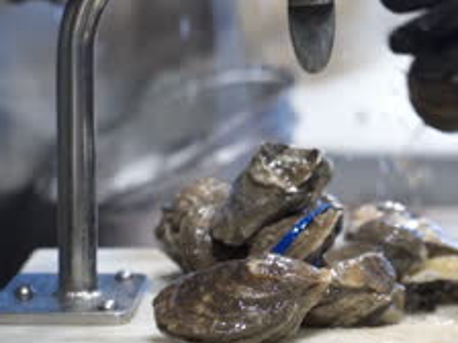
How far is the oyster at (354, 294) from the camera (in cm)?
117.0
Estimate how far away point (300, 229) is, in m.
1.193
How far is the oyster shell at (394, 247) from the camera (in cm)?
128.9
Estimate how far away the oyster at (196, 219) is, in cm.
131.8
